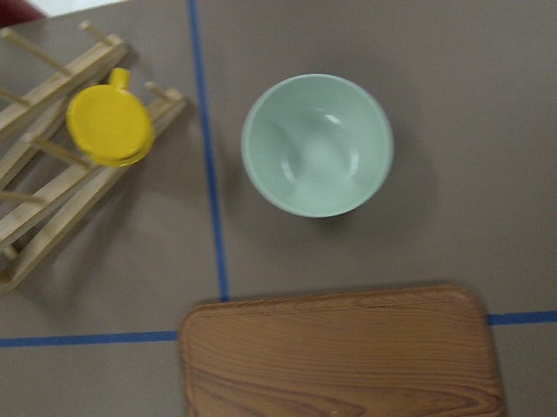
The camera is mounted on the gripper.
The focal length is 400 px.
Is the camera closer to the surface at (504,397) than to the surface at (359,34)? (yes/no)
yes
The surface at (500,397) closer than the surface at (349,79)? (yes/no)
yes
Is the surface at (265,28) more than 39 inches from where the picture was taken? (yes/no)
no
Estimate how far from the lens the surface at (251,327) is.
~15.4 inches
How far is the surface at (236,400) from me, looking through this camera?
~15.4 inches
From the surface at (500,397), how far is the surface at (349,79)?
~13.0 inches
